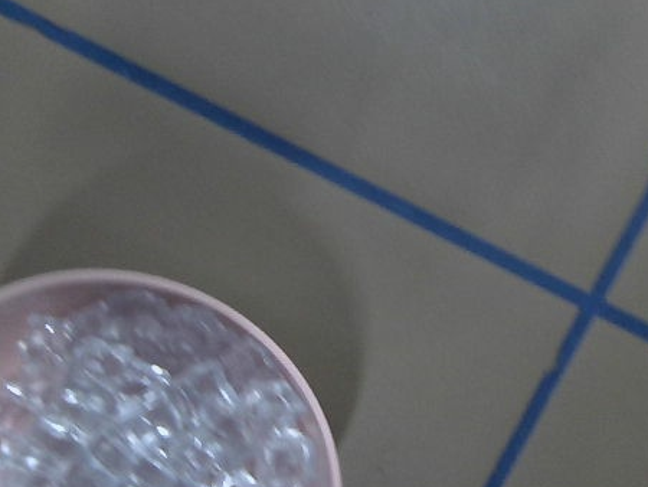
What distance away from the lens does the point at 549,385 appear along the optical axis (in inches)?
14.92

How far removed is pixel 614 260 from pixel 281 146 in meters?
0.200

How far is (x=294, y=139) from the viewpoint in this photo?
37.0cm

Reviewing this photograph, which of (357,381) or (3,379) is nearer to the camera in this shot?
(3,379)

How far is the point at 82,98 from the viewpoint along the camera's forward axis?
367 millimetres

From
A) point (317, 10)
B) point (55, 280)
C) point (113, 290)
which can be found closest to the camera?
point (55, 280)

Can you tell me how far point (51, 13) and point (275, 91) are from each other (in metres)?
0.127

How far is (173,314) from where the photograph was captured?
0.327 m

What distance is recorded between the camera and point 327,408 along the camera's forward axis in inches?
14.89

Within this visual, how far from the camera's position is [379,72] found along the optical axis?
1.210 feet

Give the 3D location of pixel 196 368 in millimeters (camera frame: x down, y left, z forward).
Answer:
(60, 62, 325)

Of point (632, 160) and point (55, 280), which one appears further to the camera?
point (632, 160)

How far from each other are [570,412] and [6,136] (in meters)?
0.352

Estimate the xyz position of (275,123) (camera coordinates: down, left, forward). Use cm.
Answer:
(-6.6, 2.7, 36.9)

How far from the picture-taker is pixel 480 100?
1.216 ft

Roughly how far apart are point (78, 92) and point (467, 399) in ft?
0.904

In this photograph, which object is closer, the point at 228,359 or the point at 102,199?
the point at 228,359

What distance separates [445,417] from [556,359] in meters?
0.072

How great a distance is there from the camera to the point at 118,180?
14.56 inches

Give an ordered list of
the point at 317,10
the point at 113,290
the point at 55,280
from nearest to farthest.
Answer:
1. the point at 55,280
2. the point at 113,290
3. the point at 317,10

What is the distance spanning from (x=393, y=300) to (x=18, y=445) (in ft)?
0.668

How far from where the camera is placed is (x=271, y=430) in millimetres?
324

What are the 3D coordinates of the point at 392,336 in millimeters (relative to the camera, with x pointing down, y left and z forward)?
(53, -39, 376)
